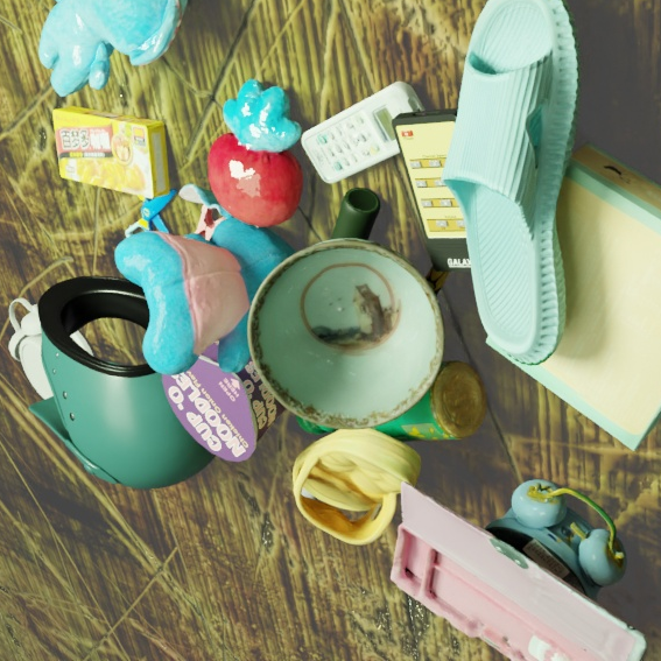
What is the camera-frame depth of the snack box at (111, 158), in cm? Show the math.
Opposite edges: (55, 143), (168, 162)
True size parallel to the image plane ≈ 11.7 cm
Size in the image = √((168 − 55)² + (162 − 143)²) = 115 px
Focal length ≈ 1070 px
Distance from the camera = focal length × true size / size in the image = 1070 × 11.7 / 115 = 108.9 cm
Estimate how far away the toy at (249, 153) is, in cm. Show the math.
Opposite edges: (255, 79), (255, 226)
True size parallel to the image plane ≈ 12.9 cm
Size in the image = 226 − 79 = 147 px
Distance from the camera = focal length × true size / size in the image = 1070 × 12.9 / 147 = 93.9 cm
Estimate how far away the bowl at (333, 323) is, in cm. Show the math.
Opposite edges: (246, 331), (443, 331)
True size parallel to the image plane ≈ 16.5 cm
Size in the image = 443 − 246 = 197 px
Distance from the camera = focal length × true size / size in the image = 1070 × 16.5 / 197 = 89.6 cm
